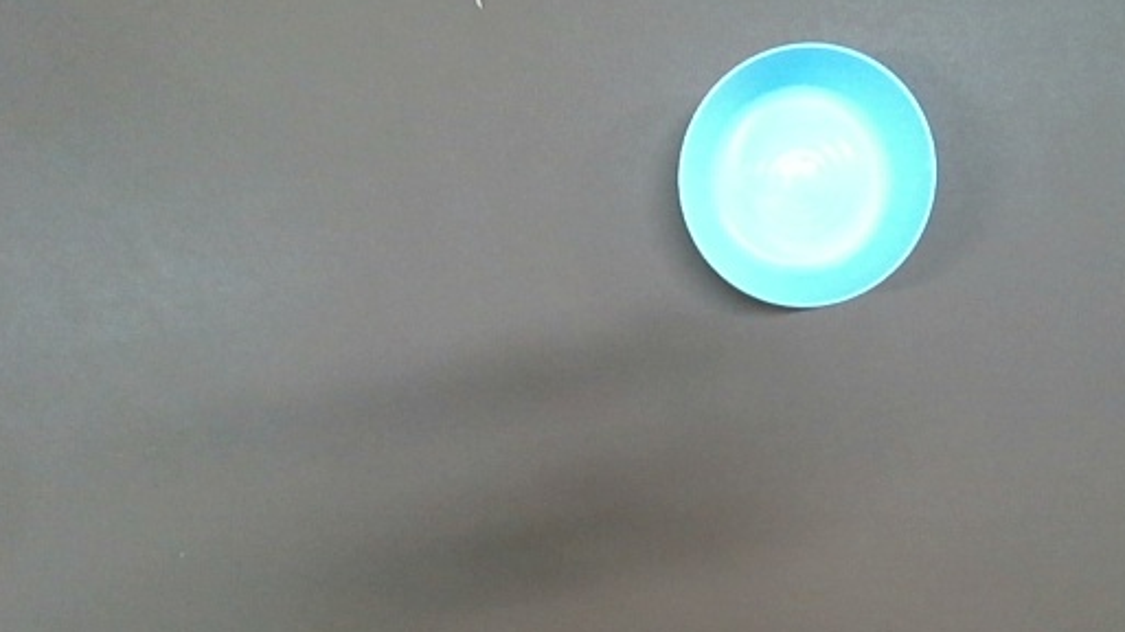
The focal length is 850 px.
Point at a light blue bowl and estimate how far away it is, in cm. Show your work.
Location: (808, 159)
Endpoints: (807, 44), (807, 306)
Span in the image = 306 − 44 = 262 px
True span ≈ 12.4 cm
Distance = focal length × true span / span in the image = 850 × 12.4 / 262 = 40.2 cm
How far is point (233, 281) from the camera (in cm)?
45.6
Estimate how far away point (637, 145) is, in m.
0.431
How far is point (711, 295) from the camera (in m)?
0.445
